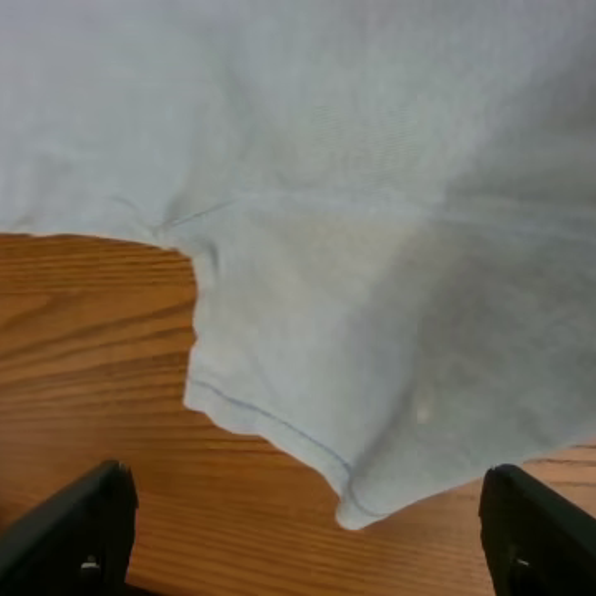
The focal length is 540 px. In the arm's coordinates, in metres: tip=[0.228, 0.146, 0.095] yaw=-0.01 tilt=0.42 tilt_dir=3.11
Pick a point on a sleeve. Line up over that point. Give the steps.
Sleeve: pixel (446, 283)
Where the gripper would land: (432, 286)
Offset right in the image ≈ 0.004 m
Offset up in the image ≈ 0.002 m
Image right, in the arm's axes = (cos(yaw), sin(yaw)) = (cos(-0.01), sin(-0.01)) = (1.000, -0.010)
Image up, in the arm's axes = (-sin(yaw), cos(yaw)) = (0.010, 1.000)
Move = offset right * image right + offset up * image up = 0.004 * (1.000, -0.010) + 0.002 * (0.010, 1.000) = (0.004, 0.002) m
New position = tip + move = (0.228, 0.146) + (0.004, 0.002) = (0.232, 0.148) m
Length of the move = sqrt(0.004^2 + 0.002^2) = 0.004 m
Lined up to begin with (within 0.02 m)? 0.004 < 0.02, so yes
